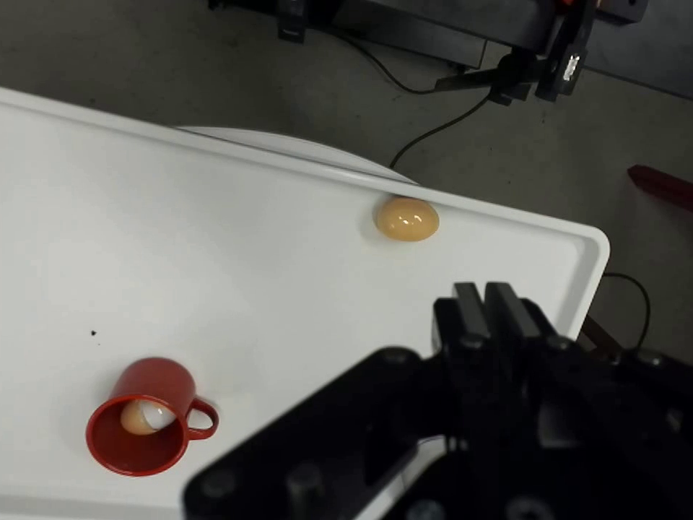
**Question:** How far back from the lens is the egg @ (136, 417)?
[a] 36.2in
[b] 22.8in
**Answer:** b

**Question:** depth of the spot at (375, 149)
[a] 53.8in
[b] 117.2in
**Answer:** a

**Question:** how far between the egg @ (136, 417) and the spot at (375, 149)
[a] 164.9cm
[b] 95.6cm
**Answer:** b

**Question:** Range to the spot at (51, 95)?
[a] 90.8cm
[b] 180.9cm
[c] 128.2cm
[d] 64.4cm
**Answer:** c

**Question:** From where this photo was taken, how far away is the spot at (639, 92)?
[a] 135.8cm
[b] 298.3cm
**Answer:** a

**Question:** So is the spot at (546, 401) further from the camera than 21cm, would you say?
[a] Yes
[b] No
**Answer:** b

